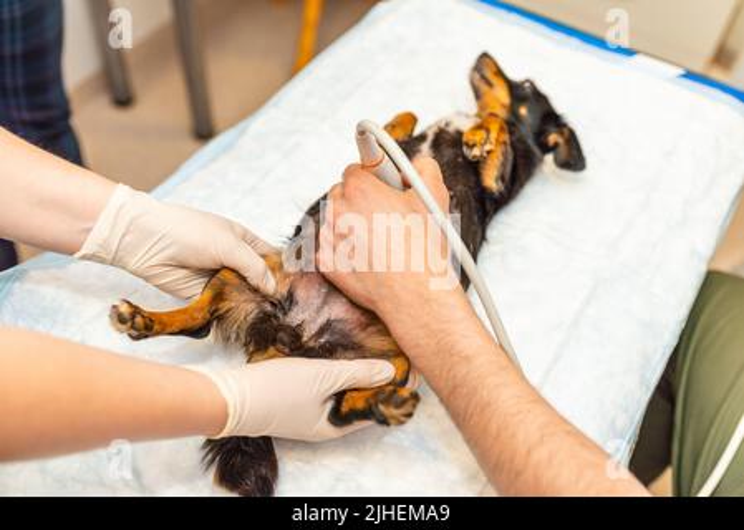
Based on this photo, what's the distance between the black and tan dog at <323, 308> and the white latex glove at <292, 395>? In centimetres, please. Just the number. 14.3
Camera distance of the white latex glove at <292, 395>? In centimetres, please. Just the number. 93.4
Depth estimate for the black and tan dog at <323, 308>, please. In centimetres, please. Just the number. 105.4
